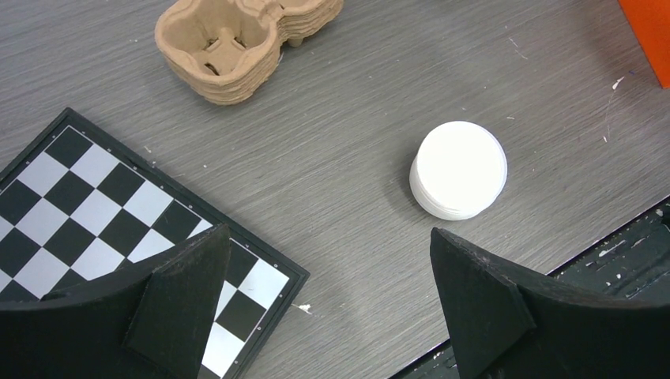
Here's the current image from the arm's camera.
The distance from the gripper fingertips to the white sip lid at (x=459, y=167) is what? Use mm.

232

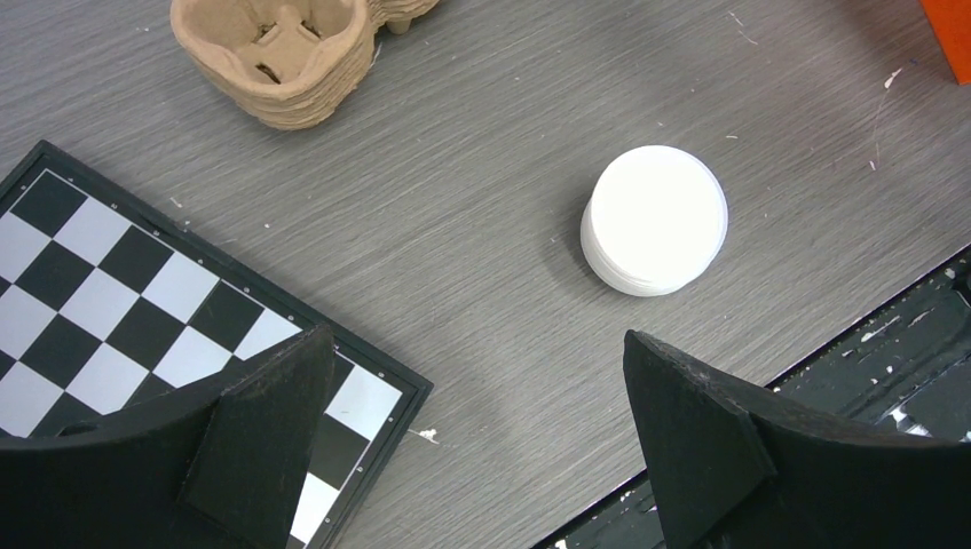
The distance from the gripper fingertips to the white sip lid at (x=655, y=216) is what? Use mm.

215

